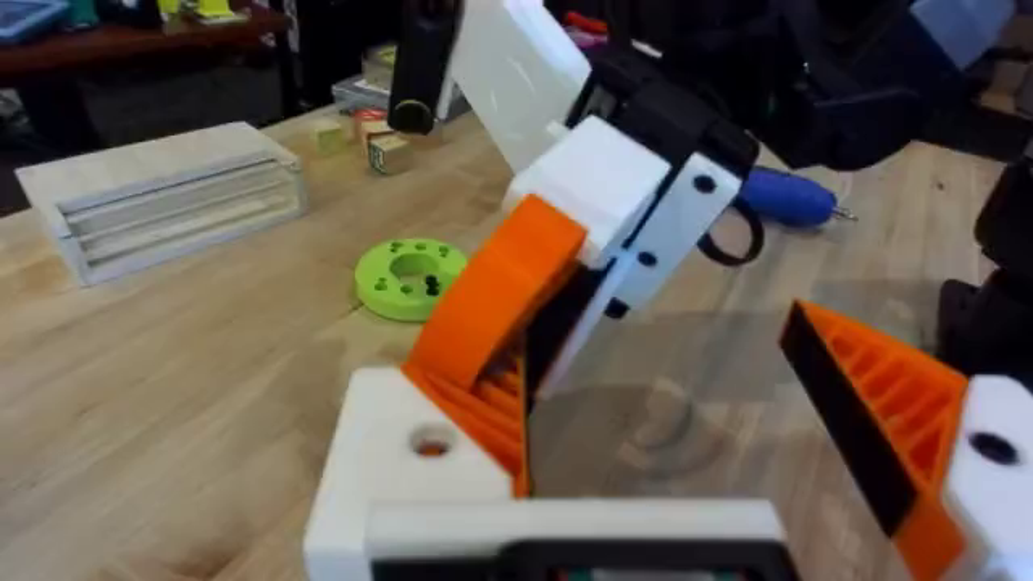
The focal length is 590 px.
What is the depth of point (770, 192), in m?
0.572
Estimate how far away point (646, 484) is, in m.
0.336
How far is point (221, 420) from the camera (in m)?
0.348
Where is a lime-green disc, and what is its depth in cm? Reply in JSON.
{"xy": [407, 271], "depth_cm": 47.0}
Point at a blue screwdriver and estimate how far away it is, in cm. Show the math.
Location: (791, 200)
Edges: (792, 227), (805, 178)
Apparent span = sqrt((805 - 792)^2 + (227 - 178)^2) = 51 px
Physical span: about 4.7 cm
Depth = focal length * physical span / apparent span = 590 * 4.7 / 51 = 54.4 cm
